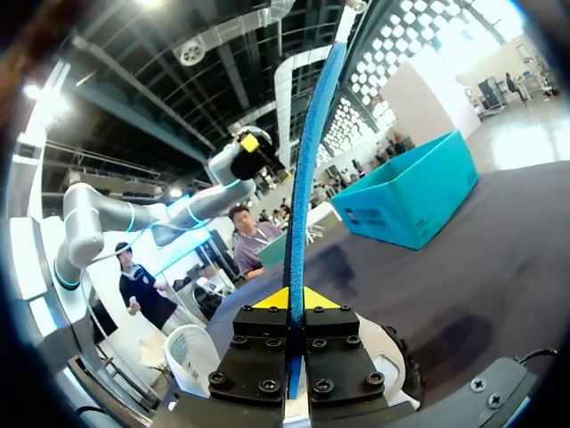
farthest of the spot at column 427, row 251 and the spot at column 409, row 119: spot at column 409, row 119
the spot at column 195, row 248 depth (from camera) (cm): 205
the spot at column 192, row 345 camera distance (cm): 11
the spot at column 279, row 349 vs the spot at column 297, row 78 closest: spot at column 279, row 349
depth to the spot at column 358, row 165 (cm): 709
